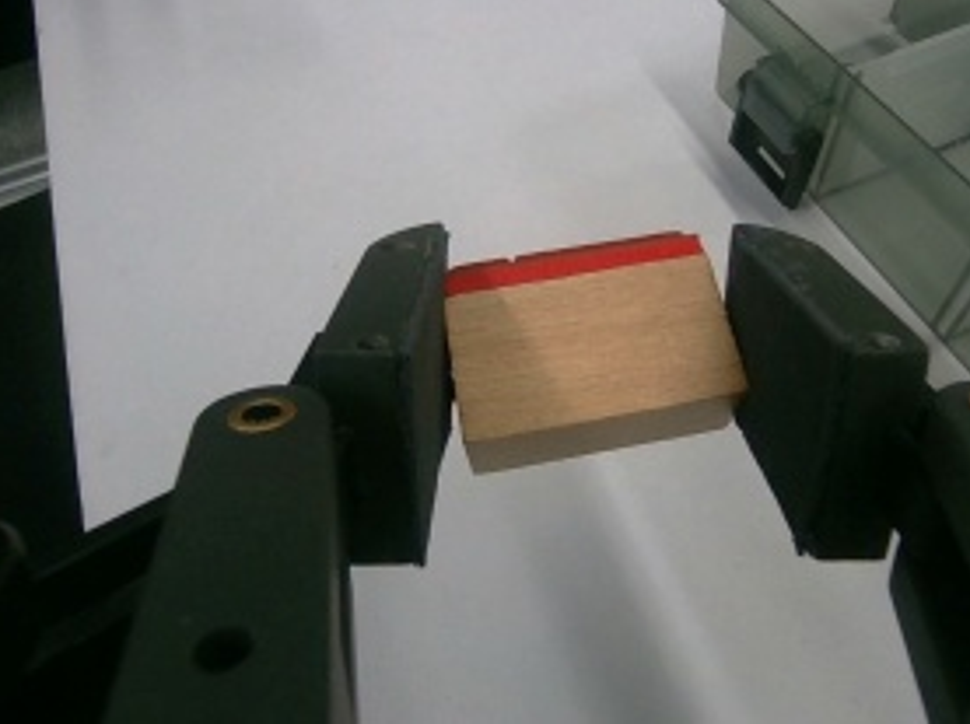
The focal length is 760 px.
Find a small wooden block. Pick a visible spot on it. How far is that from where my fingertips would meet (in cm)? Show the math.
Where the fingertips would meet: at (594, 348), depth: about 11.2 cm
Small wooden block: at (590, 330), depth: about 9.7 cm
Forward = object depth - fingertip depth = 9.7 - 11.2 = -1.5 cm
Right of the fingertips: about -0.2 cm
Down from the fingertips: about -0.3 cm
Total distance = sqrt(forward^2 + right^2 + down^2) = sqrt((-1.5)^2 + (-0.2)^2 + (-0.3)^2) = 1.5 cm
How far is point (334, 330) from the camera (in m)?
0.076
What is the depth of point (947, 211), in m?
0.149
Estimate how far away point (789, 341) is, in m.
0.081
